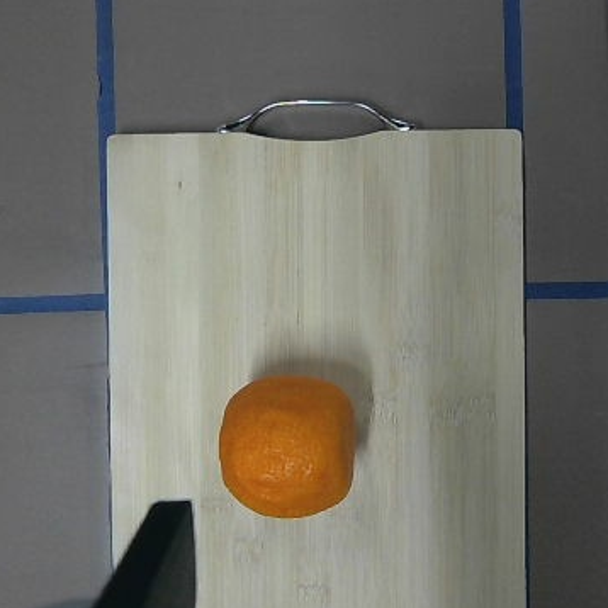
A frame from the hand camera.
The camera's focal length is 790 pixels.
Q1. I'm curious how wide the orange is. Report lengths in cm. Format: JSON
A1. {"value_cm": 6.9}

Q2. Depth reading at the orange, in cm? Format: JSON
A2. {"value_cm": 39.5}

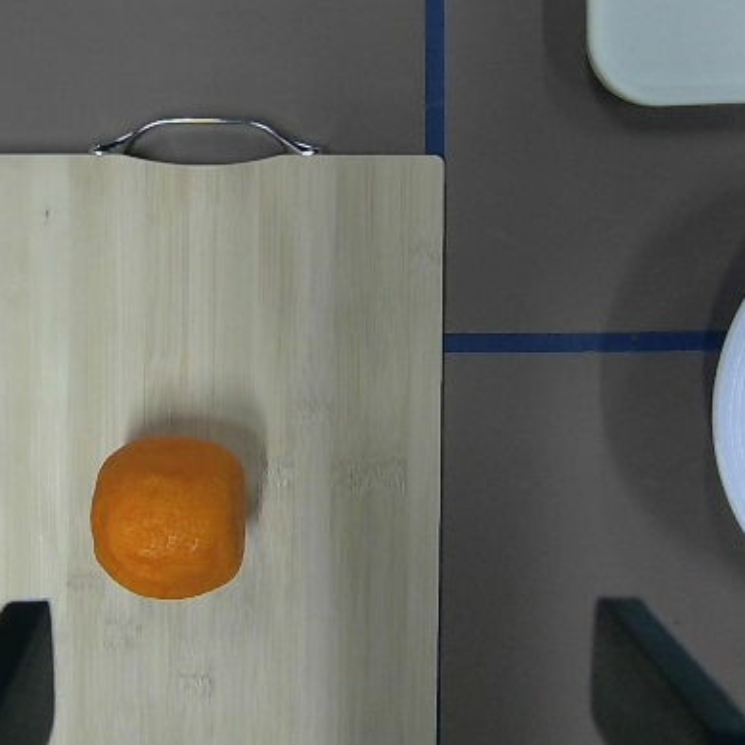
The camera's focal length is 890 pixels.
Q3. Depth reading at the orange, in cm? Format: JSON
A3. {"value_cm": 38.6}

